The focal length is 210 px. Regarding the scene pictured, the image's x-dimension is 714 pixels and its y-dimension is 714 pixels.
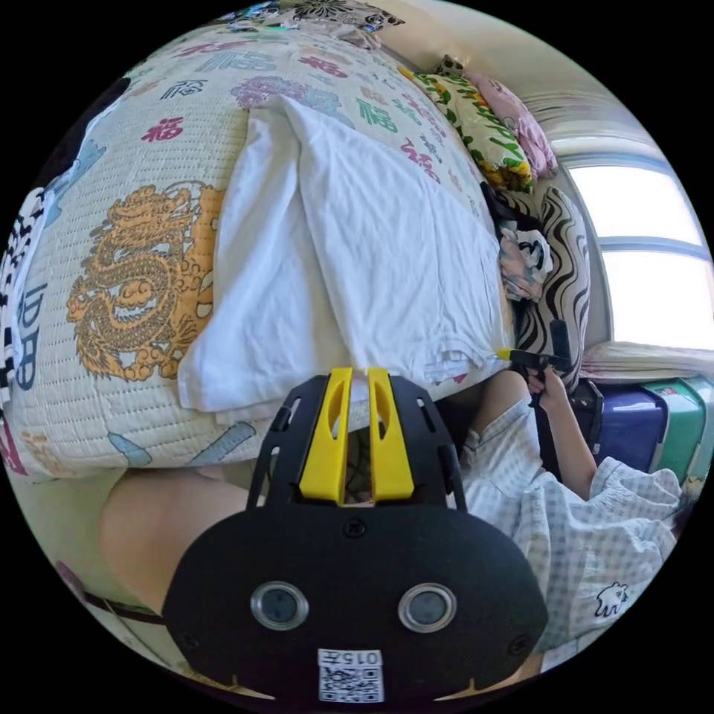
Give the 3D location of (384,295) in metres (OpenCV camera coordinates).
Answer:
(0.024, -0.071, 0.208)

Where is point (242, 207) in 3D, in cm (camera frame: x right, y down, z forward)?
(-9.6, -12.7, 12.3)

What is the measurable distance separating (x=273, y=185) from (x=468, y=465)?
0.51 m

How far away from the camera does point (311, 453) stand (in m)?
0.07

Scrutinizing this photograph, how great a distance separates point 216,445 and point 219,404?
0.04m

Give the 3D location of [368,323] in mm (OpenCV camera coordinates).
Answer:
(8, -40, 197)

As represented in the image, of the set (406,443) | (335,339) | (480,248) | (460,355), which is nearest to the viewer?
(406,443)

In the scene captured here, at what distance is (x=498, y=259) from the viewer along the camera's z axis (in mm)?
570

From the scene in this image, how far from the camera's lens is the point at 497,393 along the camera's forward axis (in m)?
0.51

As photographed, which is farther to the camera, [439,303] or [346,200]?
[439,303]

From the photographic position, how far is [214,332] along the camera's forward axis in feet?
0.37

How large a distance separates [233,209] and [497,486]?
492 mm

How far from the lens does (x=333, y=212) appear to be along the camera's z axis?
0.16 metres

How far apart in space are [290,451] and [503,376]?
65.2cm

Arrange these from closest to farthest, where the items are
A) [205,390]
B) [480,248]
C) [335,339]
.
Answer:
1. [205,390]
2. [335,339]
3. [480,248]

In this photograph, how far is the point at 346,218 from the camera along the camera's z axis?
6.58 inches

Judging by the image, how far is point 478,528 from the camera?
0.139 feet

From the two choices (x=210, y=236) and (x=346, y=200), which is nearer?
(x=210, y=236)

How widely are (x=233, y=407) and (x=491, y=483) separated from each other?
0.38m

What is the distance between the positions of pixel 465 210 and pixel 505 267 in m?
0.30

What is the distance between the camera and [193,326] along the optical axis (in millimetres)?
115

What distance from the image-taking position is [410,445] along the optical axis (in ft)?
0.24

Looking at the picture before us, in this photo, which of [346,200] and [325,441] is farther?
[346,200]
